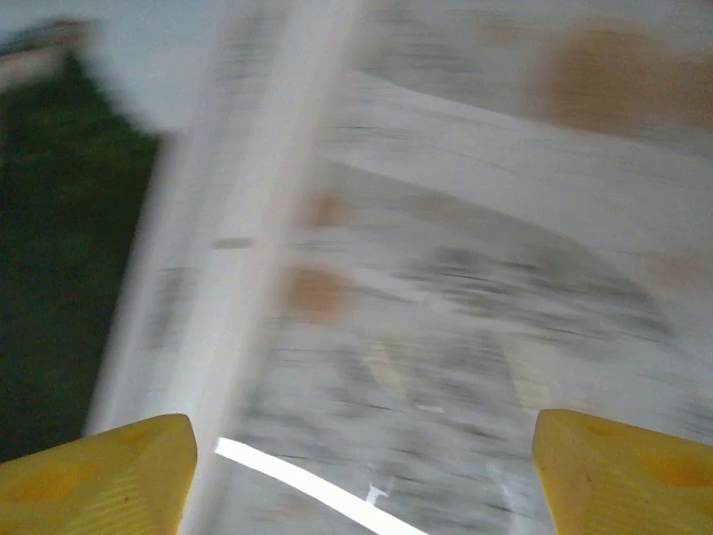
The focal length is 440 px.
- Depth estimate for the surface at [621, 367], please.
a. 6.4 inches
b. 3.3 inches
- a.
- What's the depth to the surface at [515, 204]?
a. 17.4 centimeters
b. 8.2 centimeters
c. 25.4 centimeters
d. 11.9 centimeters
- a.
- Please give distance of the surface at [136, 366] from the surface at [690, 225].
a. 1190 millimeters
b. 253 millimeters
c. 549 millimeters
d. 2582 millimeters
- b.
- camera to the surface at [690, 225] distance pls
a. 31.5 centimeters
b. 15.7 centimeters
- b.
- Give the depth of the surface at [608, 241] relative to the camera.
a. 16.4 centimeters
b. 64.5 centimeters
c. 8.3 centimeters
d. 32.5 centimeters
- a.
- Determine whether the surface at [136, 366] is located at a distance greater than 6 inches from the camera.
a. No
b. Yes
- b.
